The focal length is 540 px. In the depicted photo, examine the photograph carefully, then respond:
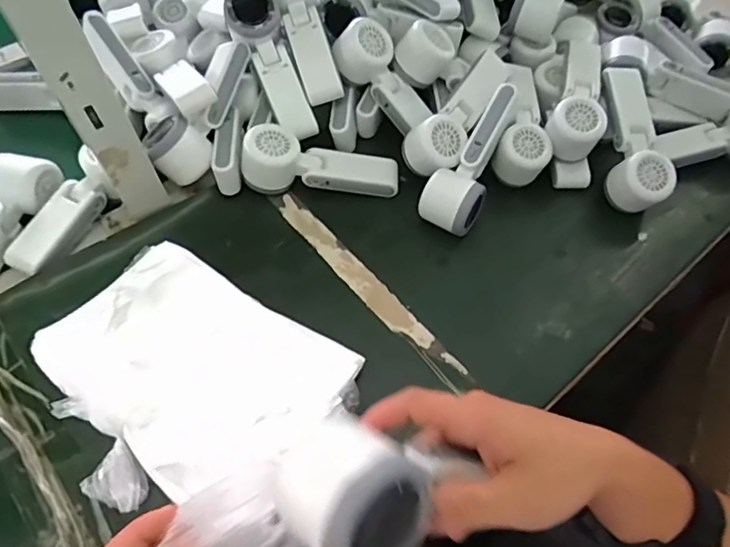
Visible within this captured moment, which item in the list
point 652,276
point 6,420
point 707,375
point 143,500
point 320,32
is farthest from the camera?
point 707,375

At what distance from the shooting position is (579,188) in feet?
2.025

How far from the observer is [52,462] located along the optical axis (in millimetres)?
458

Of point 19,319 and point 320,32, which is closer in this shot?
point 19,319

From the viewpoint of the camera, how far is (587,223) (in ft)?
2.011

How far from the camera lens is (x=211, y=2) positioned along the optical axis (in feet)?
2.151

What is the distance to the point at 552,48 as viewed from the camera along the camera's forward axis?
0.689m

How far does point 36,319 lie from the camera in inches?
20.61

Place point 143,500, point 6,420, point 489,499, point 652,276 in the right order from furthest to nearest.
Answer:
point 652,276, point 6,420, point 143,500, point 489,499

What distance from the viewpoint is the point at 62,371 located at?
1.453 feet

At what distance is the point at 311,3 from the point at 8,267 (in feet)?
1.385

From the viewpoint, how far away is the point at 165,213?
59.2 centimetres

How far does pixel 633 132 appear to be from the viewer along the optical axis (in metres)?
0.583

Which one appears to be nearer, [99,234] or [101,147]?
[101,147]

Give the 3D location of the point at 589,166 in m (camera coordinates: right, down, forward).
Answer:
(0.260, -0.124, 0.607)

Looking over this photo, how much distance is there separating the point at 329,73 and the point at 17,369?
1.363ft

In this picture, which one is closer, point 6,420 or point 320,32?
point 6,420

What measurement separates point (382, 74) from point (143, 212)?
29.8 centimetres

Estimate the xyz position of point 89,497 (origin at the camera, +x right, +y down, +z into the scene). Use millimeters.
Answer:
(-214, 176, 443)

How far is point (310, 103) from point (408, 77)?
117mm

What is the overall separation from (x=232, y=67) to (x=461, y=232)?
305mm

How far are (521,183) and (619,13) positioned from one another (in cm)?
29.6

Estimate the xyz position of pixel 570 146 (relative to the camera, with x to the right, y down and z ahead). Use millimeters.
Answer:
(228, -141, 583)
